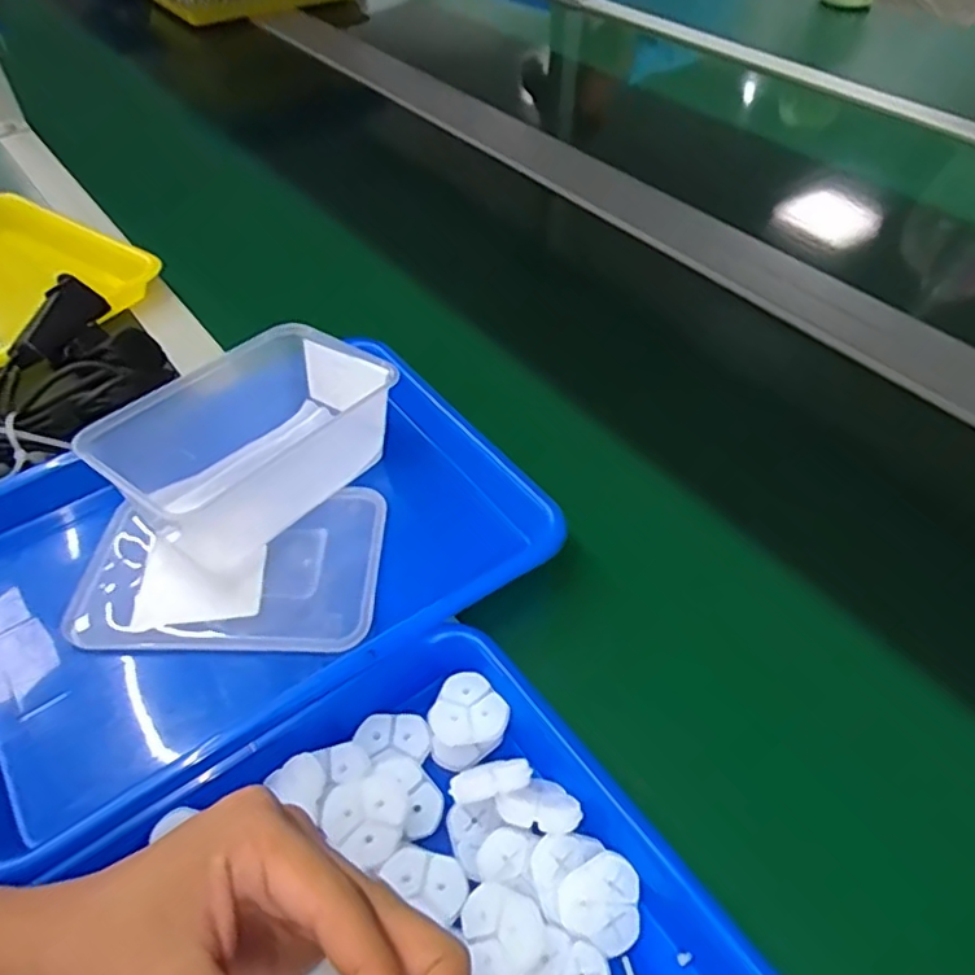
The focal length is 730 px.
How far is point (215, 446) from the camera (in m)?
0.43
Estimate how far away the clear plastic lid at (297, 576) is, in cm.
42.7
